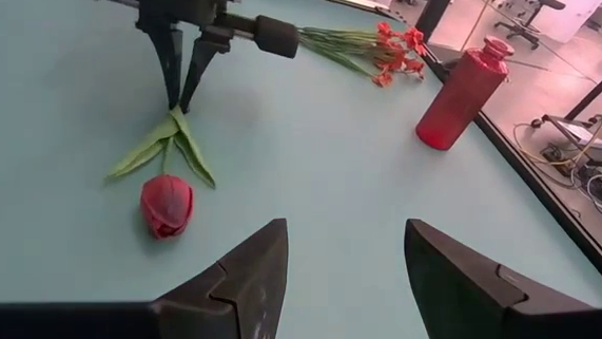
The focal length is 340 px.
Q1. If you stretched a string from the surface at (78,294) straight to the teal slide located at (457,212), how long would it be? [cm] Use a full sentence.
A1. This image doesn't seem to have a teal slide in it.

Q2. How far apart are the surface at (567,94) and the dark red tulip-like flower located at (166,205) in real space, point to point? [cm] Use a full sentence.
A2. The distance separating the surface at (567,94) and the dark red tulip-like flower located at (166,205) is roughly 431.4 centimetres.

